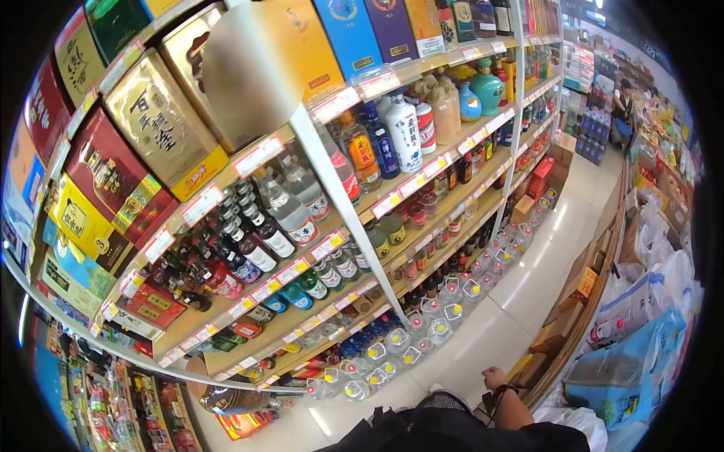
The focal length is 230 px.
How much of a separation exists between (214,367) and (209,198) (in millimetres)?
819

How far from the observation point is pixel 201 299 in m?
0.53

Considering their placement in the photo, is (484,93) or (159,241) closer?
(159,241)

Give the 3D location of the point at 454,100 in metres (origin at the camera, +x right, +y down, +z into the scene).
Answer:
(0.294, -0.388, 0.573)

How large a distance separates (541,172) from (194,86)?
6.241 ft

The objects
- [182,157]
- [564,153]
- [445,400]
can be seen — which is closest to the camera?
[182,157]

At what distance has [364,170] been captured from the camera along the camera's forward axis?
1.869 feet

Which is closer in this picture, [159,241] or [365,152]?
[159,241]

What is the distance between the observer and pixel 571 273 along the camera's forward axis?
1.12m

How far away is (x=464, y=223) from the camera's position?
1.10 m

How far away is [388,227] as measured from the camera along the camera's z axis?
2.456 ft

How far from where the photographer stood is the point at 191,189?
0.32 m

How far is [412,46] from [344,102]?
0.23 metres

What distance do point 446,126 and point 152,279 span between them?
1.00 meters

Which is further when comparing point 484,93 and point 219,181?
point 484,93

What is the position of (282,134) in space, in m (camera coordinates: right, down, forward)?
(-0.127, -0.162, 0.359)

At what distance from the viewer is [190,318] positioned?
1.807 ft

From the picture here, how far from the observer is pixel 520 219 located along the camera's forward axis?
4.531 ft

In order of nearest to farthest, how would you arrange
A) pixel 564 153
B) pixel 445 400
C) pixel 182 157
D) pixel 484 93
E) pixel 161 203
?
pixel 182 157, pixel 161 203, pixel 445 400, pixel 484 93, pixel 564 153

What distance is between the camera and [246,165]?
13.76 inches

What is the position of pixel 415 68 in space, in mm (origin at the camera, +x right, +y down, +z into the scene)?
(129, -348, 400)

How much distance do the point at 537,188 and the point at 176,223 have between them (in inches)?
76.11

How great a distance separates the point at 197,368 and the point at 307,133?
125.8cm
